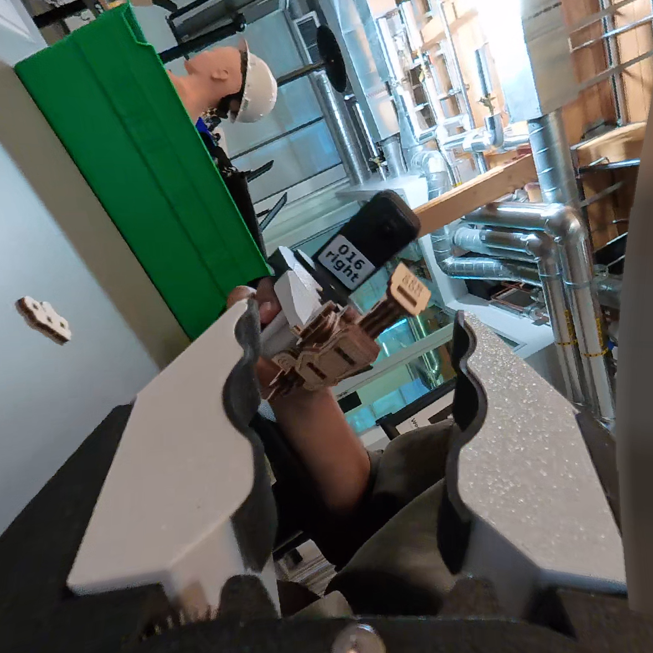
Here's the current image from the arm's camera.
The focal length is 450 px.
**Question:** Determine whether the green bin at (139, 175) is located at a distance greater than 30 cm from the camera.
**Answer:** Yes

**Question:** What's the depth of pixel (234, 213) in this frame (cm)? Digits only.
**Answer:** 42.5

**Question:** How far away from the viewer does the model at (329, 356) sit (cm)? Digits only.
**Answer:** 16.9

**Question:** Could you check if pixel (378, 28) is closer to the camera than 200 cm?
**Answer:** No

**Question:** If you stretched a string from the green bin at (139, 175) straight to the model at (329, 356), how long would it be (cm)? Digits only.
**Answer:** 32.0

